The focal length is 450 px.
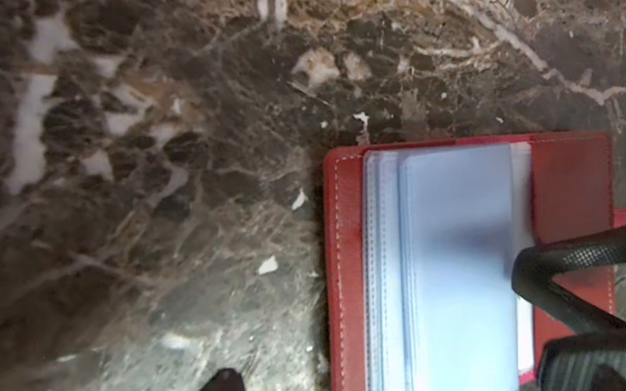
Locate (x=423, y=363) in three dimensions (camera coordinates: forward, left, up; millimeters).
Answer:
(155, -39, -53)

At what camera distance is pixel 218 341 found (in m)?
0.142

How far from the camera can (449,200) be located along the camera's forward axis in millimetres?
154

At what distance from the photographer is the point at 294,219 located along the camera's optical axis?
148 mm

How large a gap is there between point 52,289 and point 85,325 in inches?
0.45

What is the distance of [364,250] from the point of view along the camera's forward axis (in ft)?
0.492

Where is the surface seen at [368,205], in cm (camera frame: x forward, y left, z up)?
(14.7, -1.9, -0.3)

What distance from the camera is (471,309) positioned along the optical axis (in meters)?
0.165

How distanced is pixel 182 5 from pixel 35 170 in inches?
2.00

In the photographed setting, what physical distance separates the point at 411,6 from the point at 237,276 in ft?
0.345

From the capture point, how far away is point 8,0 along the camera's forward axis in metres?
0.113

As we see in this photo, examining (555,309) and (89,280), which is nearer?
(89,280)

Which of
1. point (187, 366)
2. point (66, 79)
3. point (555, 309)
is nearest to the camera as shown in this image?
point (66, 79)

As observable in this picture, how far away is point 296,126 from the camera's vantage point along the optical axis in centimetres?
14.4

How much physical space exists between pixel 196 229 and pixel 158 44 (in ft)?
0.156

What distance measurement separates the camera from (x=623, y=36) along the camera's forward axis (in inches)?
8.64

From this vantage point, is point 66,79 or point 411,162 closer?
point 66,79

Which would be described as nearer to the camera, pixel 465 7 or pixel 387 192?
pixel 387 192

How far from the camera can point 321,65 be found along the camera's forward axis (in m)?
0.145

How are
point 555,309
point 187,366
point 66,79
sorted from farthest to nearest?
point 555,309 > point 187,366 > point 66,79

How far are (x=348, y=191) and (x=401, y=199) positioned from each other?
18 mm

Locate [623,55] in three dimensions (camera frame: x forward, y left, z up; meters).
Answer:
(0.220, -0.178, 0.075)

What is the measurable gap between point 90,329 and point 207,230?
0.109 feet
